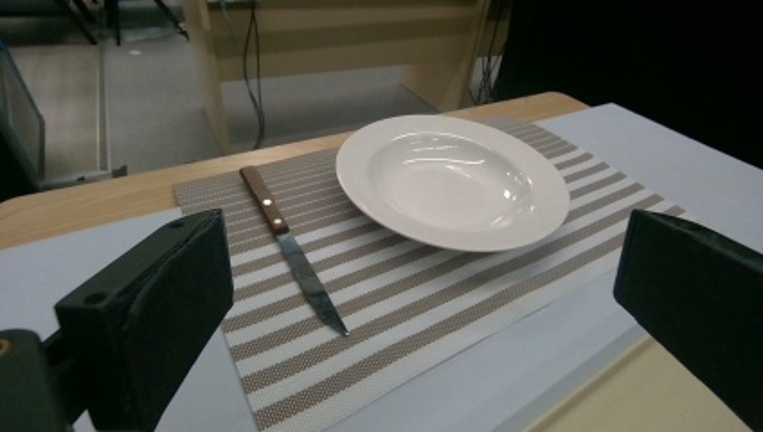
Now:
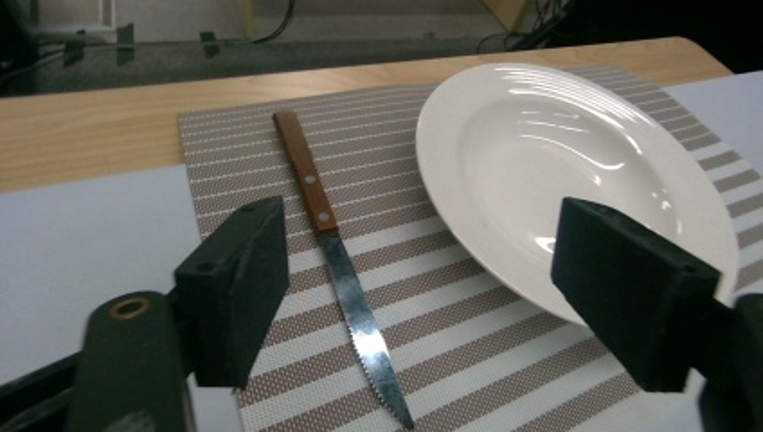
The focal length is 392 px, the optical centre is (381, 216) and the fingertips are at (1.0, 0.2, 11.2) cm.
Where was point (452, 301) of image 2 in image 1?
[377, 261]
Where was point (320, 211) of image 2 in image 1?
[275, 219]
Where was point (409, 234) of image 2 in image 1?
[344, 227]
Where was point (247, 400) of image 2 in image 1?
[229, 329]
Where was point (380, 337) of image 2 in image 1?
[322, 286]
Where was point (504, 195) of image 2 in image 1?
[410, 195]
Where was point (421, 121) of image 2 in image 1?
[339, 158]
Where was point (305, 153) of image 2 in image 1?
[263, 189]
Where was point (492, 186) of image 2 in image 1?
[400, 191]
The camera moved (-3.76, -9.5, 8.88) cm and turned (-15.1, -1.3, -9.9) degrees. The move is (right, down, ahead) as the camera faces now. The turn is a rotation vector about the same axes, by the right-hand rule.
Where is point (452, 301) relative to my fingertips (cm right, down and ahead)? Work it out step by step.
In image 1: (377, 261)
Lens distortion: small
Without the rotation = (377, 261) rotated by (15.1, 1.3, 9.9) degrees = (387, 157)
Parallax in y = 157 - 301 = -144 px
Pixels from centre = 157 - 216 = -59 px
Depth = (focal length * move down - pixels from centre * move ahead) / parallax = (392 * (-9.5) - (-59) * 8.88) / (-144) = (-3724 - (-523.92)) / (-144) = -3200.08 / (-144) = 22.2 cm
Right of the camera = (x - centre x) * depth / focal length = (452 - 381) * 22.2 / 392 = 4.0 cm
Down from the camera = (y - centre y) * depth / focal length = (301 - 216) * 22.2 / 392 = 4.8 cm
From the fingertips = (right, down, depth) - fingertips = (4.0, 4.8, 22.2) - (1.0, 0.2, 11.2) = (3.0, 4.6, 11.0) cm
Would the fingertips close on that exact spot? no
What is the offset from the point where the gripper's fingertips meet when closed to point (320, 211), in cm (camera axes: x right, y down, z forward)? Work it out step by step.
In image 1: (275, 219)
Lens distortion: small
Without the rotation = (275, 219) rotated by (15.1, 1.3, 9.9) degrees = (291, 96)
Parallax in y = 96 - 211 = -115 px
Pixels from centre = 96 - 216 = -120 px
Depth = (focal length * move down - pixels from centre * move ahead) / parallax = (392 * (-9.5) - (-120) * 8.88) / (-115) = (-3724 - (-1065.6)) / (-115) = -2658.4 / (-115) = 23.1 cm
Right of the camera = (x - centre x) * depth / focal length = (320 - 381) * 23.1 / 392 = -3.6 cm
Down from the camera = (y - centre y) * depth / focal length = (211 - 216) * 23.1 / 392 = -0.3 cm
From the fingertips = (right, down, depth) - fingertips = (-3.6, -0.3, 23.1) - (1.0, 0.2, 11.2) = (-4.6, -0.5, 11.9) cm
Would the fingertips close on that exact spot? no
